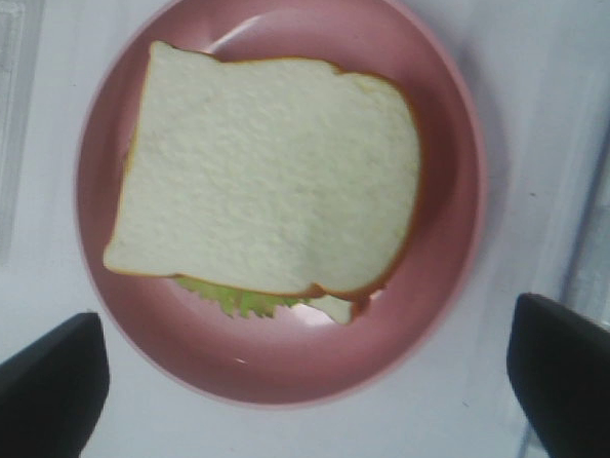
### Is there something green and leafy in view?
Yes, there is.

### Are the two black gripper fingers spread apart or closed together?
The gripper fingers are spread apart.

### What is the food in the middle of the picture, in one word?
Sandwich

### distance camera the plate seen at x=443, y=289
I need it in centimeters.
22.4

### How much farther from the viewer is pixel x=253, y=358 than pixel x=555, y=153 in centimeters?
3.5

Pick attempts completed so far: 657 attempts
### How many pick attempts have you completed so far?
657 attempts

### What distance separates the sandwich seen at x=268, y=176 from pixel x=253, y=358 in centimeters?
10.0

